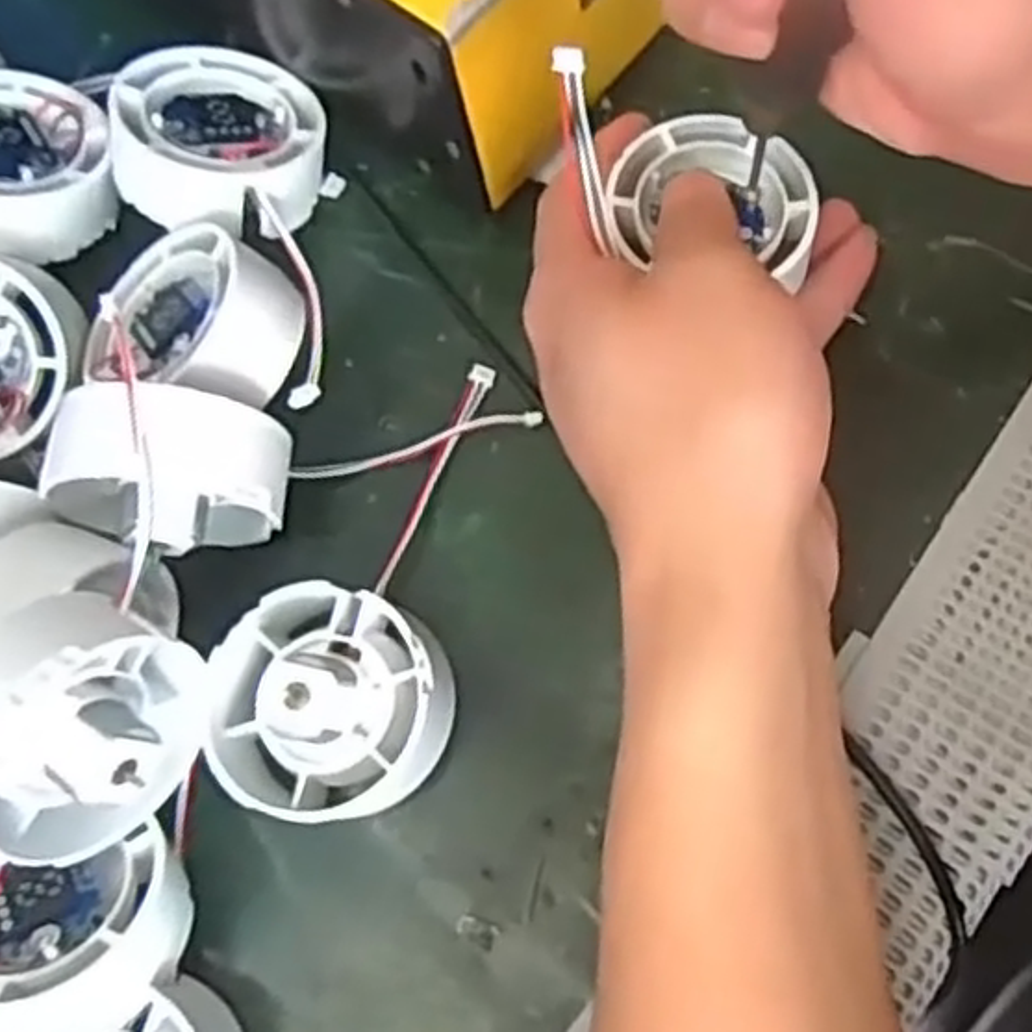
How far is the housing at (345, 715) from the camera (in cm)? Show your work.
Endpoints: (207, 701), (457, 701)
Real span ≈ 6.0 cm
Apparent span = 457 − 207 = 250 px
Focal length ≈ 1170 px
Distance = focal length × real span ÷ apparent span = 1170 × 6.0 ÷ 250 = 28.1 cm
